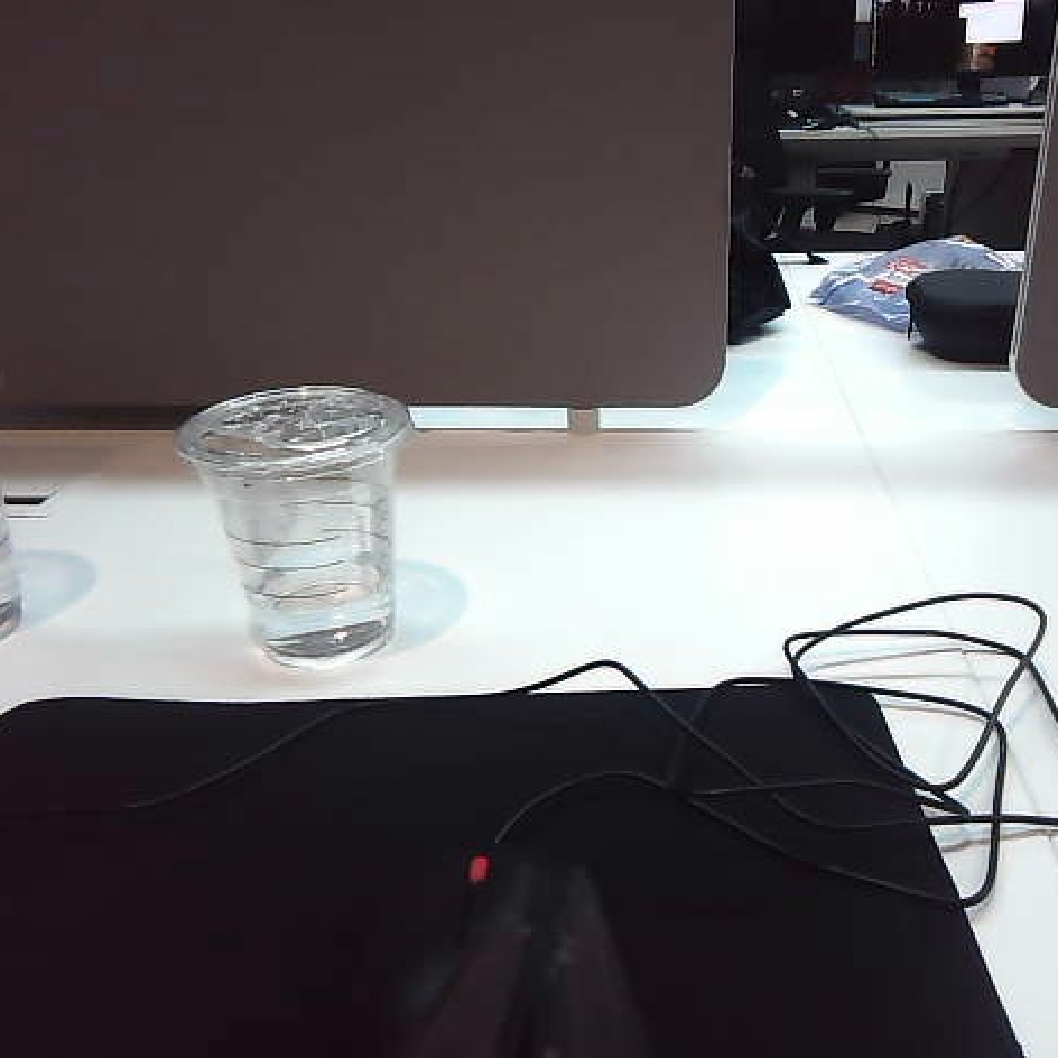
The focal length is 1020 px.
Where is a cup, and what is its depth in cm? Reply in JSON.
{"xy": [297, 462], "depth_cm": 40.1}
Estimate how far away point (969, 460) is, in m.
0.690
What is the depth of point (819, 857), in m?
0.340
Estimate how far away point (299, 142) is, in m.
0.648
